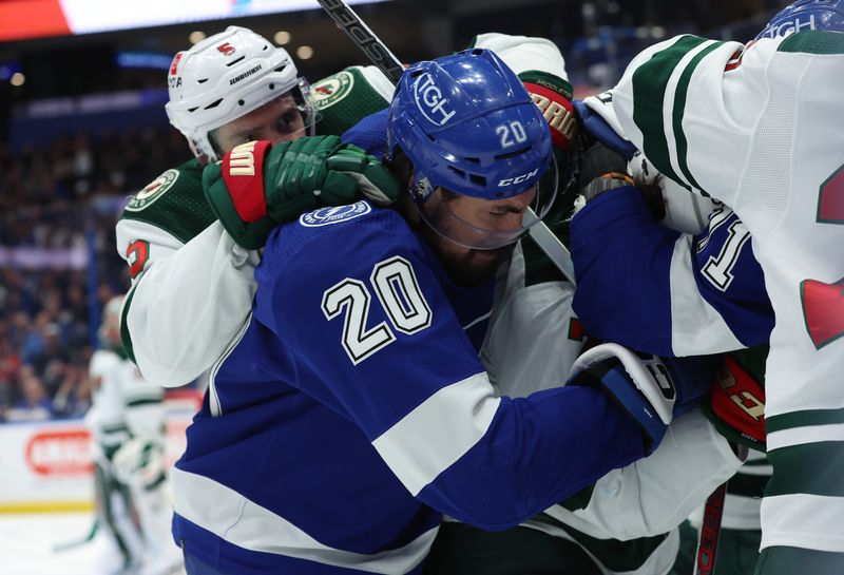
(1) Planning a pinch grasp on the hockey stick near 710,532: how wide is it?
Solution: 0.03 meters
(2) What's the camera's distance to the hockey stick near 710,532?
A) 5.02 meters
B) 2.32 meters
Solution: B
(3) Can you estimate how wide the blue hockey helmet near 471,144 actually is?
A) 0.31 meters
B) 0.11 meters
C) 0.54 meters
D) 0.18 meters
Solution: D
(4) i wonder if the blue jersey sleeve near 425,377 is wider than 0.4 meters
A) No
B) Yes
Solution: A
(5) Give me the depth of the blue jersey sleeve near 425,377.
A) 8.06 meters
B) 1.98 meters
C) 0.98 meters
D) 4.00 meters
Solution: B
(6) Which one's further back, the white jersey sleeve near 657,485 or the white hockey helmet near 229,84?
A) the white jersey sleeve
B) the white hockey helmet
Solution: B
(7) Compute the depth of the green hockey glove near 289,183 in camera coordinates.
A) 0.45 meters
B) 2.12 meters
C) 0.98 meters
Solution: B
